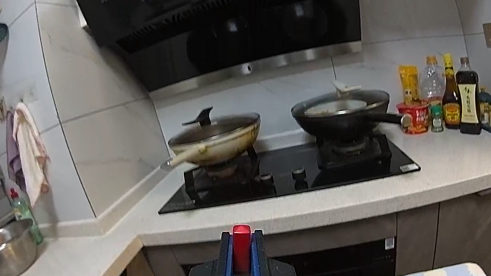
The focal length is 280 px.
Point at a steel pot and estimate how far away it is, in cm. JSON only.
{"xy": [214, 141], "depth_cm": 82.0}
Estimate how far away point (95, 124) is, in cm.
82.3
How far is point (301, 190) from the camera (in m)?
0.72
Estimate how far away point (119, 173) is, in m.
0.91
